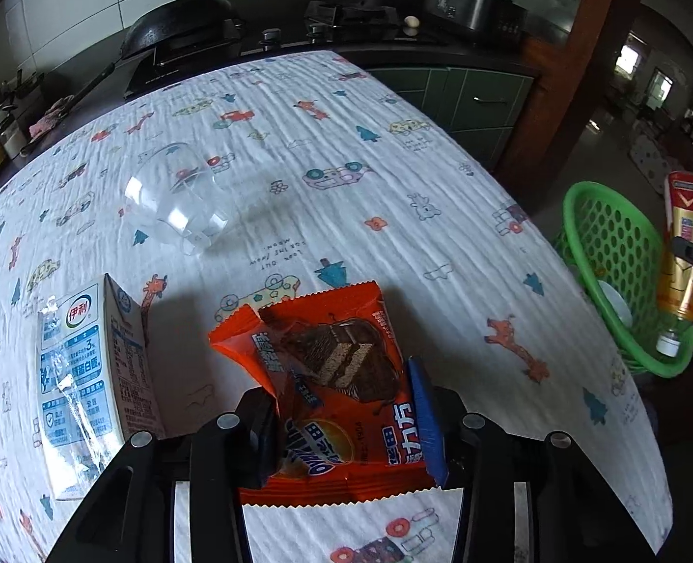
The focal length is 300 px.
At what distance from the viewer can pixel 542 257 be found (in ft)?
0.636

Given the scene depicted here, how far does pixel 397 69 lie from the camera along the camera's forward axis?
0.527 meters

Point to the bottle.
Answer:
[686, 214]

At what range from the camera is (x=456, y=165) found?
9.41 inches

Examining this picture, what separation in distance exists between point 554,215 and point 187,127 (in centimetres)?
174.1

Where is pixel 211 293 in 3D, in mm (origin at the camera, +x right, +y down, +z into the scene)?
(-79, 6, 165)

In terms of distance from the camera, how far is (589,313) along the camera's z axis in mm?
170

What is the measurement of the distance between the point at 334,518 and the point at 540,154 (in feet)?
3.790

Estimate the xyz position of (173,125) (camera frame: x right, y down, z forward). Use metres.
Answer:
(-0.195, -0.176, 0.266)

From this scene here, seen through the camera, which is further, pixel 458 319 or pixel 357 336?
pixel 458 319

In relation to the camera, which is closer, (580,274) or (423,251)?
(423,251)

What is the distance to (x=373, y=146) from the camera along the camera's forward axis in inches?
9.71

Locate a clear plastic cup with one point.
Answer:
(177,205)

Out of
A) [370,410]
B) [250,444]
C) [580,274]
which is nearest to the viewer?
[250,444]

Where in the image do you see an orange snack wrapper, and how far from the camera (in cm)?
(334,362), 11.1 cm

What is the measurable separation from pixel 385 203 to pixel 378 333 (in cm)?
11.7

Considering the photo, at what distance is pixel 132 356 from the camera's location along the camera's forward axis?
122 mm

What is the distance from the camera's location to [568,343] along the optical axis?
0.518ft

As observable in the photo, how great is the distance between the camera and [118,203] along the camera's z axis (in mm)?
202

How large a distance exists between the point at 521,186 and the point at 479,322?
109.4cm

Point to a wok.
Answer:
(177, 22)
